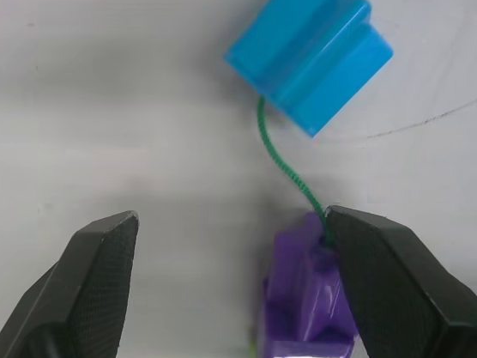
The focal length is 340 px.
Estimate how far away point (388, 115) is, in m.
0.103
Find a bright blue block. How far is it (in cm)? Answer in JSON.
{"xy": [311, 48], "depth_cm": 7.6}
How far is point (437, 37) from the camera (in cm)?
9.6
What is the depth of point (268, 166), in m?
0.110
